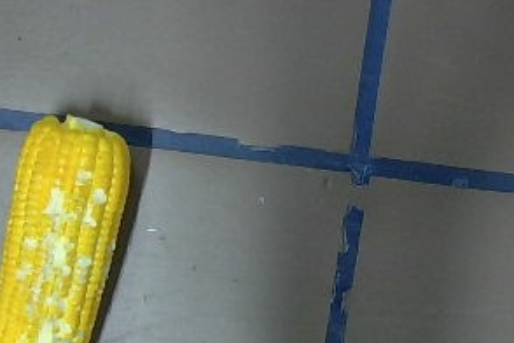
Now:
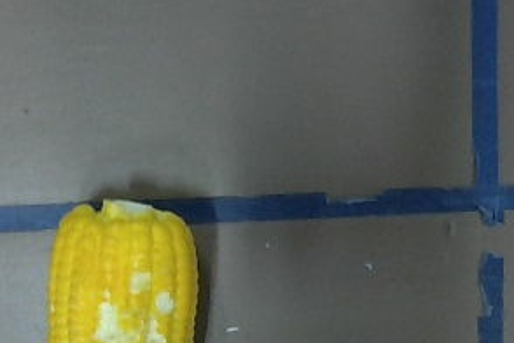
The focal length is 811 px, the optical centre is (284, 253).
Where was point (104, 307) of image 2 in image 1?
[54, 191]
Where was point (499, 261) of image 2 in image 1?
[359, 213]
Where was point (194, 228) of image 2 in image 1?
[133, 148]
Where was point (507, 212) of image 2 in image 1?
[372, 177]
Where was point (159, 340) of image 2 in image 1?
[92, 223]
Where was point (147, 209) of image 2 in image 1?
[99, 127]
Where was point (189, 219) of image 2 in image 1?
[130, 141]
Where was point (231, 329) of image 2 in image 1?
[150, 230]
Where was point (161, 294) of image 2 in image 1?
[98, 190]
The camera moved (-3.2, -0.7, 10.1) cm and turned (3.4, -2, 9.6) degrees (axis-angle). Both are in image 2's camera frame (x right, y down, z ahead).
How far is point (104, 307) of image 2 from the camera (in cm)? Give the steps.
Same point in image 1: (54, 191)
Lens distortion: small
Corrected for the turn = (54, 191) rotated by (-3.4, 2, -9.6) degrees = (81, 276)
Shift in y = 276 - 307 = -31 px
Pixels from centre = 276 - 253 = 23 px
Depth = (focal length * move down - pixels from centre * move ahead) / shift = (811 * (-0.7) - 23 * 10.1) / (-31) = (-567.7 - 232.3) / (-31) = -800 / (-31) = 25.8 cm
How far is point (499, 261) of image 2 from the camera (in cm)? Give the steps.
Same point in image 1: (359, 213)
Lens distortion: small
Corrected for the turn = (359, 213) rotated by (-3.4, 2, -9.6) degrees = (384, 247)
Shift in x = 384 - 499 = -115 px
Pixels from centre = 384 - 284 = 100 px
Depth = (focal length * move right - pixels from centre * move ahead) / shift = (811 * (-3.2) - 100 * 10.1) / (-115) = (-2595.2 - 1010) / (-115) = -3605.2 / (-115) = 31.3 cm
